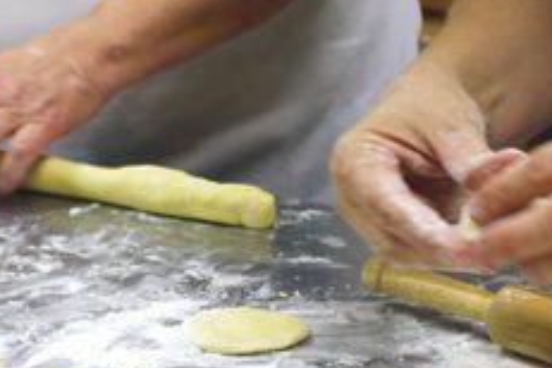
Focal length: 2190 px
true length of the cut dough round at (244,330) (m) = 0.07
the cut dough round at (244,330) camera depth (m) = 1.34
